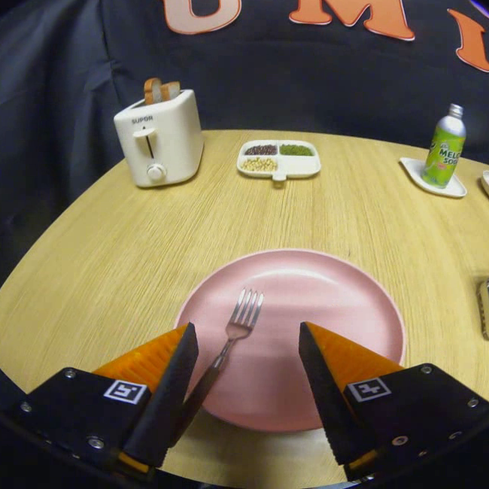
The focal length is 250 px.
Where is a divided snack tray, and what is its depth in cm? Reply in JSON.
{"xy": [280, 159], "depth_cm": 47.0}
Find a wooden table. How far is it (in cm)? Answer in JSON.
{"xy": [121, 248], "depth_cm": 32.0}
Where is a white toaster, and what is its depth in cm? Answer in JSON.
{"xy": [159, 139], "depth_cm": 37.1}
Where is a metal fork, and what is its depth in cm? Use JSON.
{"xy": [232, 330], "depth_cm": 21.2}
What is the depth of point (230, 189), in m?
0.424
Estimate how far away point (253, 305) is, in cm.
23.4
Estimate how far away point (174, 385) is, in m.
0.084
